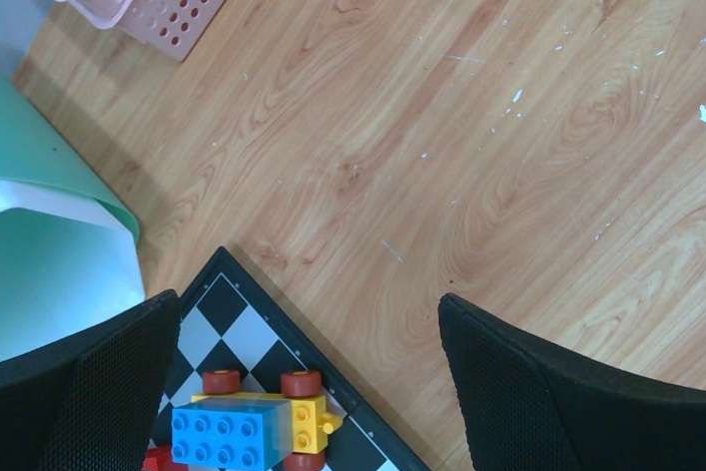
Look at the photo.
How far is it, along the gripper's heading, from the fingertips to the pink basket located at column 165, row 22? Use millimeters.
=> 293 mm ahead.
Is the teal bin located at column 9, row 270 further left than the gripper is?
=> Yes.
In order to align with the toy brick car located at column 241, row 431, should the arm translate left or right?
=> Left, I think.
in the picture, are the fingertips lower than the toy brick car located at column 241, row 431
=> No.
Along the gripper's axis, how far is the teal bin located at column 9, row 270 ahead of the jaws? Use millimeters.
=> The teal bin located at column 9, row 270: 175 mm.
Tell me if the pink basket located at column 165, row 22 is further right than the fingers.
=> No.
